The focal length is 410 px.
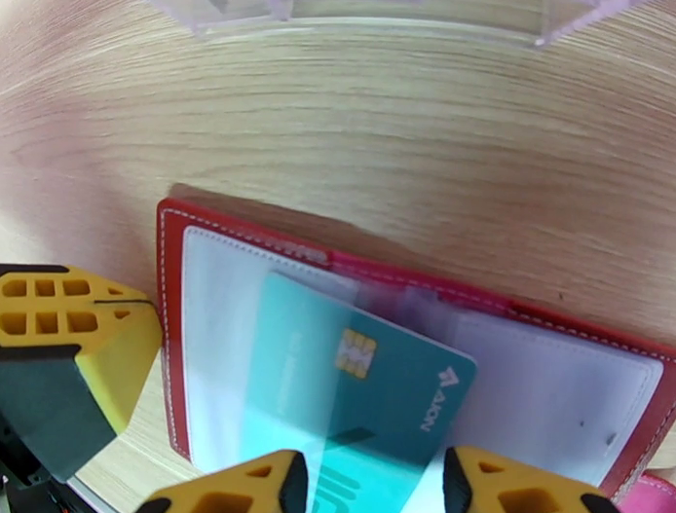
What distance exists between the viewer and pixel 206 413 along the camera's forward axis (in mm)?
124

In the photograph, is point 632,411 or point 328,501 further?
point 328,501

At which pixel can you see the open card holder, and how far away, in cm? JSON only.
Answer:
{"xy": [259, 234], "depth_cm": 10.2}

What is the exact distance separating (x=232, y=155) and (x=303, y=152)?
0.85 inches

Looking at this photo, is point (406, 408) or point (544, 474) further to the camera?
point (406, 408)

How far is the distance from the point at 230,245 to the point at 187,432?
80mm

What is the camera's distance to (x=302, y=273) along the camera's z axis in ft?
0.318

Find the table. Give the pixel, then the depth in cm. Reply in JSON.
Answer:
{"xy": [454, 132], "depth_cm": 8.3}

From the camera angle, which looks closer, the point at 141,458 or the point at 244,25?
the point at 244,25

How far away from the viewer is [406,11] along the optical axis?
7.9 cm

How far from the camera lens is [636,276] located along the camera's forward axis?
2.91 inches

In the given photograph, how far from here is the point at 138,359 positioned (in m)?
0.113

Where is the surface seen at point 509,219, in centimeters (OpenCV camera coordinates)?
(3.7, -0.8, 8.3)

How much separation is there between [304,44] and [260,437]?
4.33 inches

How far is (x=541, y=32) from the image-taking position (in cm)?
6.9

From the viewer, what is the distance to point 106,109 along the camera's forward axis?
121 millimetres

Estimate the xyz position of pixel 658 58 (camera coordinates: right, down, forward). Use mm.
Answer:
(70, -45, 60)

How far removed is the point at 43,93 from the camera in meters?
0.138

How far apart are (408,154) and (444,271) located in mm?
28
